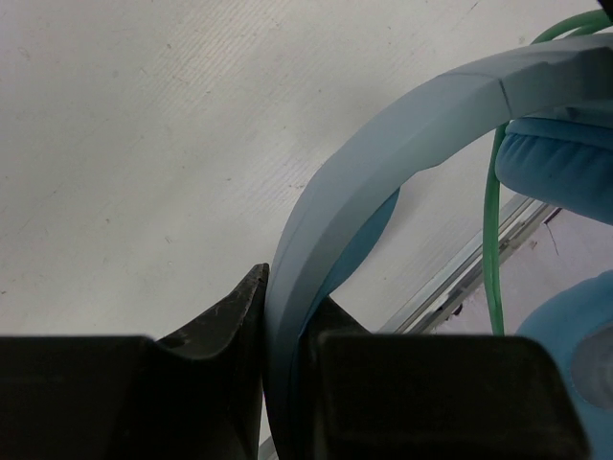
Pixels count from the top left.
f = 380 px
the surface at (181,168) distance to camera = 280 mm
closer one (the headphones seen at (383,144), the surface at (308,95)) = The headphones seen at (383,144)
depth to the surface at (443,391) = 31 mm
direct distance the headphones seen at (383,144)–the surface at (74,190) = 257 mm
